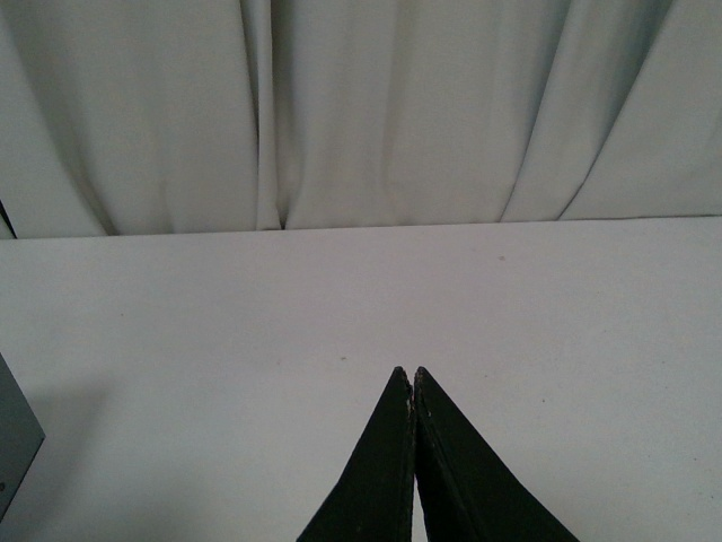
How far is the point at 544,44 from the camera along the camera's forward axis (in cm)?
47.8

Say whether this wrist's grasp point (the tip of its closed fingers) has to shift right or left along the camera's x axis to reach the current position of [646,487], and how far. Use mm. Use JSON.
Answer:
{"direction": "right", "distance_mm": 171}

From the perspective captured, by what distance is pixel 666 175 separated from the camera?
584 millimetres

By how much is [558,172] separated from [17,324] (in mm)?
617

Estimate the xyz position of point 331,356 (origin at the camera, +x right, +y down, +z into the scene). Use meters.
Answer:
(-0.026, 0.067, 0.379)

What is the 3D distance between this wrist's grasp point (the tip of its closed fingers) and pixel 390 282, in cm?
38.1

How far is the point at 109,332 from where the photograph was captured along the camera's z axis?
1.315ft

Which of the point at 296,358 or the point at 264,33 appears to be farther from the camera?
the point at 264,33

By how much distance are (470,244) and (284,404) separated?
32.8cm

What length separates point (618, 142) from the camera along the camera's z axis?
539 mm

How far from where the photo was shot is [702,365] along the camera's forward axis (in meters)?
0.38

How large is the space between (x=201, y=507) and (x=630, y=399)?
0.31m

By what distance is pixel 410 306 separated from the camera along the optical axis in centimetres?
44.5

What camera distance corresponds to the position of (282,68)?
1.513ft

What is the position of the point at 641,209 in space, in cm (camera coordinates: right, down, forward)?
(39.3, -9.4, 62.6)

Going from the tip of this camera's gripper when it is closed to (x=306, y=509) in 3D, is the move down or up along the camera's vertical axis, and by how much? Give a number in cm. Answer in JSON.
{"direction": "down", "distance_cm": 11.3}

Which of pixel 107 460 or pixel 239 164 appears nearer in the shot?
pixel 107 460

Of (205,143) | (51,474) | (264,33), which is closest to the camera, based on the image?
(51,474)

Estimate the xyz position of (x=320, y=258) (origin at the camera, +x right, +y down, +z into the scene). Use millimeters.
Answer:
(-47, -21, 524)

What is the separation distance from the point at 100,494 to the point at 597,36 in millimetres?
592

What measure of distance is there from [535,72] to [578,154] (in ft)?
0.41

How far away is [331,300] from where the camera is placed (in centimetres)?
45.1

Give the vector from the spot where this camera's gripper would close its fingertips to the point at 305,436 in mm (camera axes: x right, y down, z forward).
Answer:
(-46, 87, 206)

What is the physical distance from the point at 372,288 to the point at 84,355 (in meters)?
0.27

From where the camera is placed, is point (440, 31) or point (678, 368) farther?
point (440, 31)

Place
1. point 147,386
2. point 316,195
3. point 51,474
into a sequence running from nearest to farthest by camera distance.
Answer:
point 51,474 < point 147,386 < point 316,195

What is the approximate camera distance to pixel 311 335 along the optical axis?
1.324 feet
